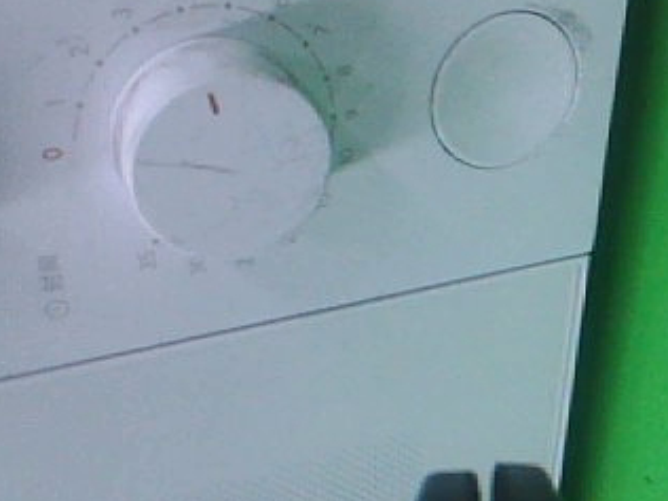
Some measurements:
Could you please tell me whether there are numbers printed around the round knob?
Yes, there are numbers printed around the knob.
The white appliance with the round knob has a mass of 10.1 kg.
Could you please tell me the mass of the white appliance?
10.1 kg
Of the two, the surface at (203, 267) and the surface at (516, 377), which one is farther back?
surface at (516, 377)
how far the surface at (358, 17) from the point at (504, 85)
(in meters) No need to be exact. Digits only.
0.04
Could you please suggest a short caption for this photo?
White appliance's control panel with dial
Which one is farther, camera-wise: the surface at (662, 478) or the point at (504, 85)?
surface at (662, 478)
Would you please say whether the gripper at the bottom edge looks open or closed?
The gripper looks nearly closed, with only a narrow gap between its two dark fingertips.
